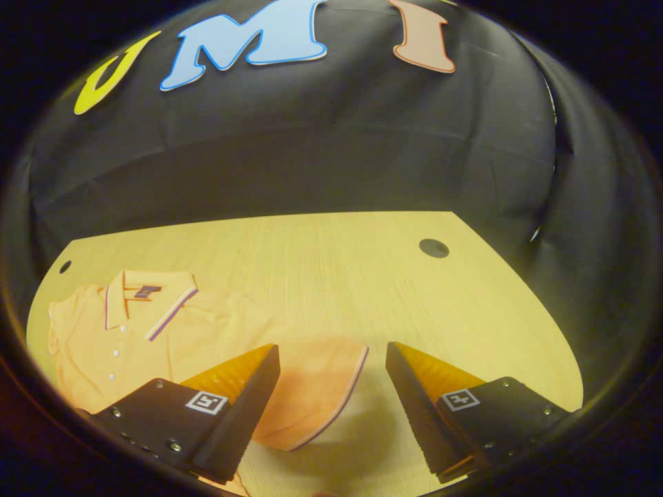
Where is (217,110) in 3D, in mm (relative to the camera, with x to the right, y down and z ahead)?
(-219, -304, 304)

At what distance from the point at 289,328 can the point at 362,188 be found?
345 mm

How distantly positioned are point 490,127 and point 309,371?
1.990ft

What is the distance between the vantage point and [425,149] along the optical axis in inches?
15.38

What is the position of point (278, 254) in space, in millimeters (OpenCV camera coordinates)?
(-84, 10, 345)

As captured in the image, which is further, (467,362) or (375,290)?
(375,290)

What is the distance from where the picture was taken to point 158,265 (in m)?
0.295

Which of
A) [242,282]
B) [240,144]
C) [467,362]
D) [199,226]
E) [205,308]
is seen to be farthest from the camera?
[199,226]

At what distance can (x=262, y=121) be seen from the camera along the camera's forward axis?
1.105ft

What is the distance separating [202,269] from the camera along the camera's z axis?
0.992ft

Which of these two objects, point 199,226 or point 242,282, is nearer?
point 242,282

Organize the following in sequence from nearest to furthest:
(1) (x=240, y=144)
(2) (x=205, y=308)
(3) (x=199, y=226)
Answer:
(2) (x=205, y=308) → (1) (x=240, y=144) → (3) (x=199, y=226)

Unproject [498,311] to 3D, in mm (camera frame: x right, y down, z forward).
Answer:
(240, 101, 238)

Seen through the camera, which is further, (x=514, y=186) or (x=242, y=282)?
(x=514, y=186)

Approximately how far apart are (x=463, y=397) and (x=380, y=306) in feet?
0.664

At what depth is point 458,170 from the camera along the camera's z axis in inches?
16.23

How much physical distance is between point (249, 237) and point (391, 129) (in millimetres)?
363

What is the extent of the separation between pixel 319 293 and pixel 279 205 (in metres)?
0.260

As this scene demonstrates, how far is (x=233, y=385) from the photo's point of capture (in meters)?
0.082

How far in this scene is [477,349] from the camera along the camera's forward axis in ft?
0.637

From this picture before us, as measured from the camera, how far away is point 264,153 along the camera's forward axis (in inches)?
14.88

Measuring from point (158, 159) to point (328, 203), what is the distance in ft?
1.343

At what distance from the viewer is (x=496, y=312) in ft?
0.779
